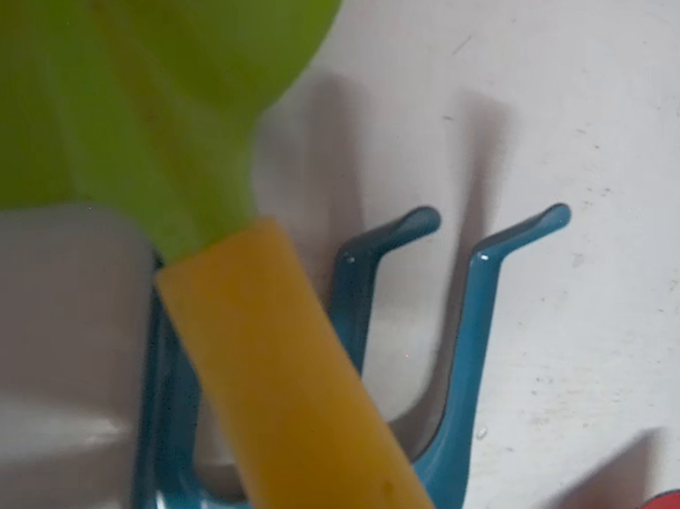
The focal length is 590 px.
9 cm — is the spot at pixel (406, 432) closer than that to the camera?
no
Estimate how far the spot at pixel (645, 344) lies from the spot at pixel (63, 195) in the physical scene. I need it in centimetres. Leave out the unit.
16.5
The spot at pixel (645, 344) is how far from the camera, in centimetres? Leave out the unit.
17.7
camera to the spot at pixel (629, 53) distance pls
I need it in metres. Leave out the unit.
0.135
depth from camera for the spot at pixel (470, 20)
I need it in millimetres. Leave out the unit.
110
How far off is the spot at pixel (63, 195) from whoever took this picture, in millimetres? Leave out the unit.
83
